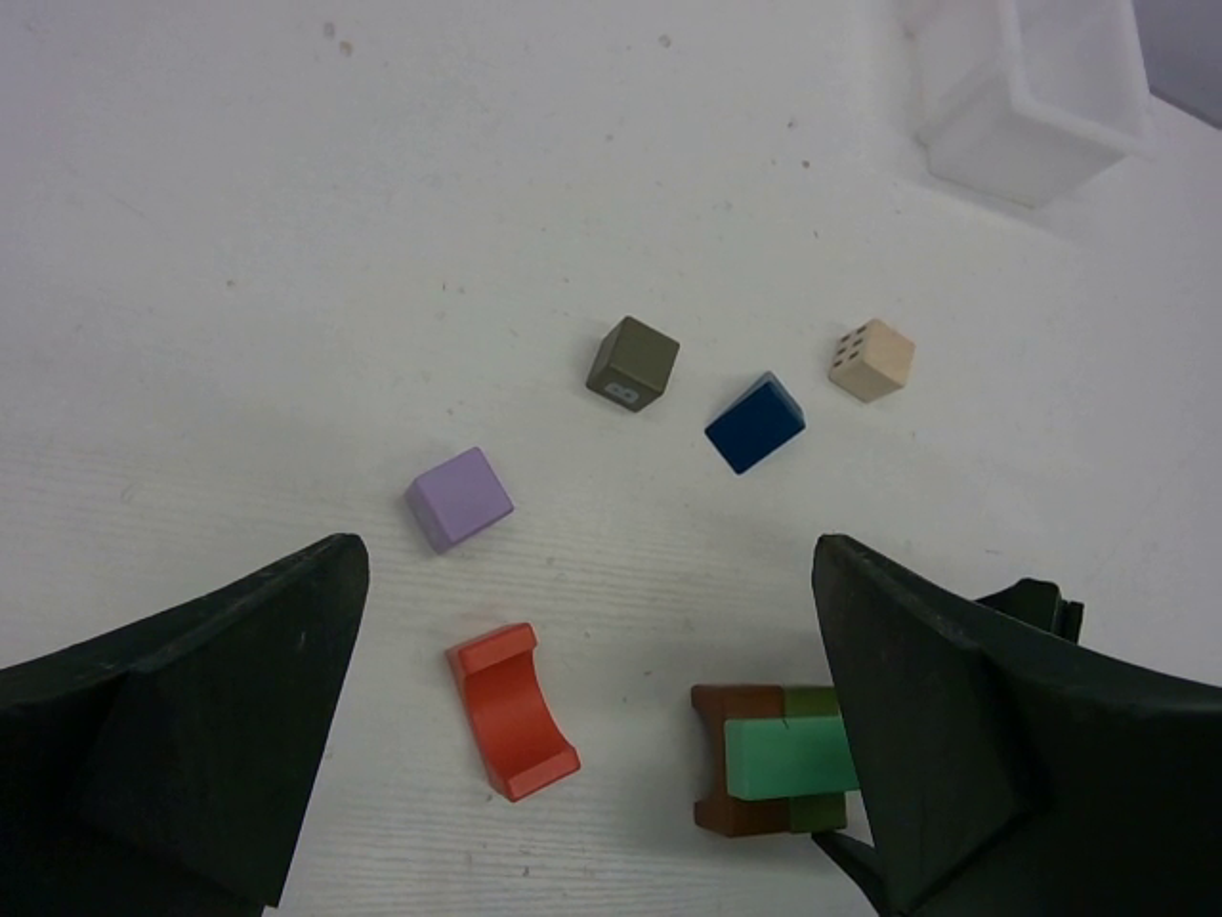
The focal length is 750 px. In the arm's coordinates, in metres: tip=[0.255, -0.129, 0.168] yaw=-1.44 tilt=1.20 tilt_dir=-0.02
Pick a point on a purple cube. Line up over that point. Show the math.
Purple cube: pixel (455, 497)
Where the gripper would land: (445, 651)
Gap right in the picture ≈ -0.004 m
Gap up in the picture ≈ 0.055 m
Picture right, in the arm's axes = (cos(yaw), sin(yaw)) = (cos(-1.44), sin(-1.44)) = (0.130, -0.991)
Picture up, in the arm's axes = (-sin(yaw), cos(yaw)) = (0.991, 0.130)
Move = gap right × picture right + gap up × picture up = -0.004 × (0.130, -0.991) + 0.055 × (0.991, 0.130) = (0.054, 0.011) m
New position = tip + move = (0.255, -0.129) + (0.054, 0.011) = (0.309, -0.118) m
Length of the move = √(0.054² + 0.011²) = 0.055 m
Already lined up (within 0.02 m)? 0.055 ≥ 0.02, so no
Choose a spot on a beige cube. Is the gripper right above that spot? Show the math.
Beige cube: pixel (871, 363)
Where the gripper would land: (445, 651)
Gap right in the picture ≈ 0.203 m
Gap up in the picture ≈ 0.149 m
Picture right, in the arm's axes = (cos(yaw), sin(yaw)) = (cos(-1.44), sin(-1.44)) = (0.130, -0.991)
Picture up, in the arm's axes = (-sin(yaw), cos(yaw)) = (0.991, 0.130)
Move = gap right × picture right + gap up × picture up = 0.203 × (0.130, -0.991) + 0.149 × (0.991, 0.130) = (0.174, -0.182) m
New position = tip + move = (0.255, -0.129) + (0.174, -0.182) = (0.429, -0.311) m
Length of the move = √(0.174² + (-0.182)²) = 0.252 m
Lined up (within 0.02 m)? 0.252 ≥ 0.02, so no
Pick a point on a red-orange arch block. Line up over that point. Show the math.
Red-orange arch block: pixel (527, 755)
Where the gripper would land: (445, 651)
Gap right in the picture ≈ 0.033 m
Gap up in the picture ≈ -0.039 m
Picture right, in the arm's axes = (cos(yaw), sin(yaw)) = (cos(-1.44), sin(-1.44)) = (0.130, -0.991)
Picture up, in the arm's axes = (-sin(yaw), cos(yaw)) = (0.991, 0.130)
Move = gap right × picture right + gap up × picture up = 0.033 × (0.130, -0.991) + (-0.039) × (0.991, 0.130) = (-0.034, -0.038) m
New position = tip + move = (0.255, -0.129) + (-0.034, -0.038) = (0.221, -0.167) m
Length of the move = √((-0.034)² + (-0.038)²) = 0.051 m
Already lined up (within 0.02 m)? 0.051 ≥ 0.02, so no
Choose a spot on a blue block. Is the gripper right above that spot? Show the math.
Blue block: pixel (766, 419)
Where the gripper would land: (445, 651)
Gap right in the picture ≈ 0.144 m
Gap up in the picture ≈ 0.113 m
Picture right, in the arm's axes = (cos(yaw), sin(yaw)) = (cos(-1.44), sin(-1.44)) = (0.130, -0.991)
Picture up, in the arm's axes = (-sin(yaw), cos(yaw)) = (0.991, 0.130)
Move = gap right × picture right + gap up × picture up = 0.144 × (0.130, -0.991) + 0.113 × (0.991, 0.130) = (0.131, -0.128) m
New position = tip + move = (0.255, -0.129) + (0.131, -0.128) = (0.386, -0.257) m
Length of the move = √(0.131² + (-0.128)²) = 0.183 m
Lined up (within 0.02 m)? 0.183 ≥ 0.02, so no
